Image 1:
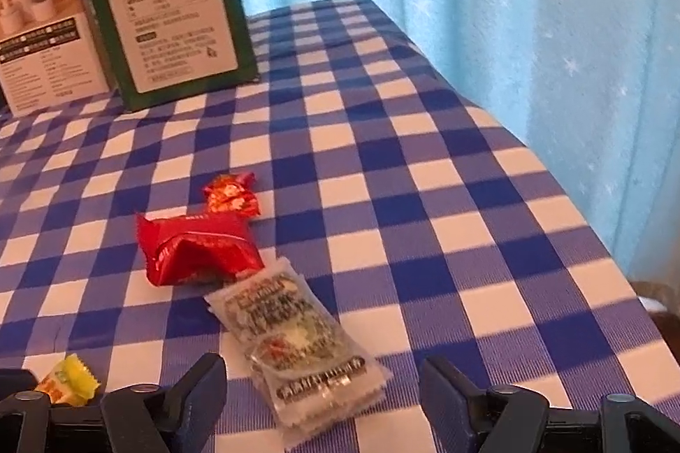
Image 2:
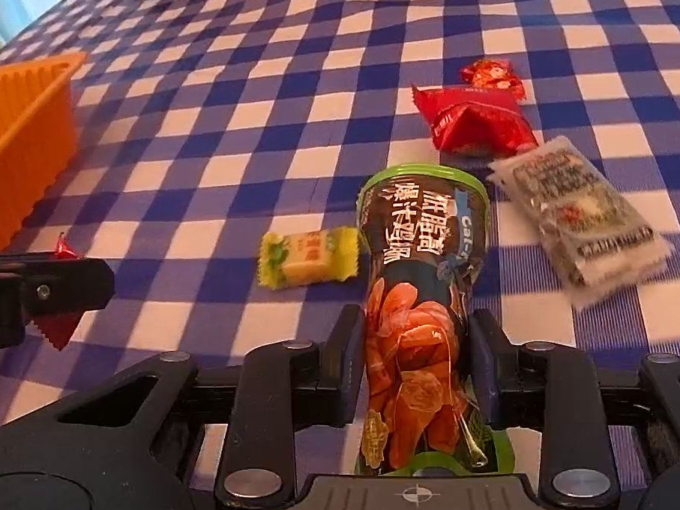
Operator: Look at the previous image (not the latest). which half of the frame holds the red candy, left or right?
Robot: left
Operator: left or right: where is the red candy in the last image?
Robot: right
